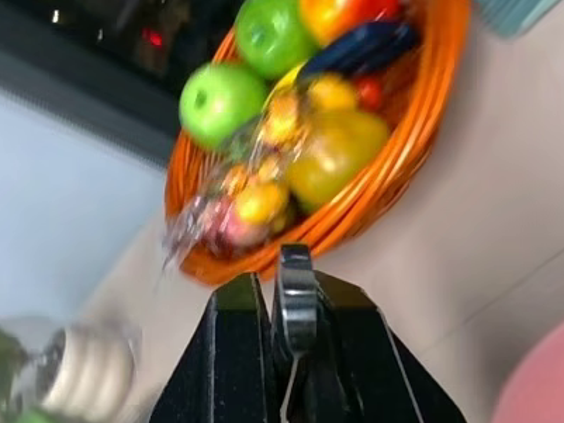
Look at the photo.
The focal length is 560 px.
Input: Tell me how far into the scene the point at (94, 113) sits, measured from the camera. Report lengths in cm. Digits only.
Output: 75
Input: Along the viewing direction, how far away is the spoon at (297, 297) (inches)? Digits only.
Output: 3
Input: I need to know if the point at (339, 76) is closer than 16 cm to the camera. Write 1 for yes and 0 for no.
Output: 0
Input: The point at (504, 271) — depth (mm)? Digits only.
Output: 290
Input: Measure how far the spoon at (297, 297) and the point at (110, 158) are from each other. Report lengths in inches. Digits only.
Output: 30
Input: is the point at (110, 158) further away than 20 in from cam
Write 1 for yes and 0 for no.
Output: 1
